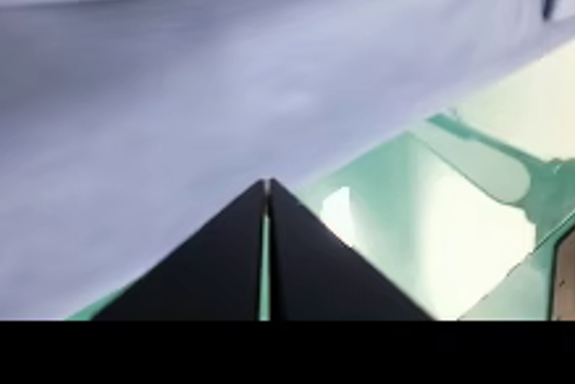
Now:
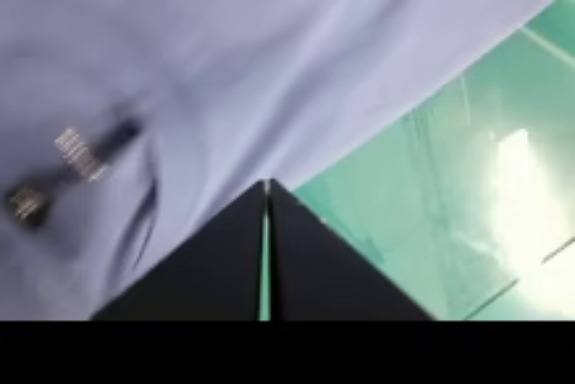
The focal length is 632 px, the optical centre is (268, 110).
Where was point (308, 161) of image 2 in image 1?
hidden
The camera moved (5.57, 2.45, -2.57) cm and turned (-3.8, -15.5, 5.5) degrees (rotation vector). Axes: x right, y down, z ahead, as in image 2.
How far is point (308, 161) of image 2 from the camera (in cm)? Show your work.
In image 1: hidden, so can't triangulate
Depth by eye: about 34.4 cm
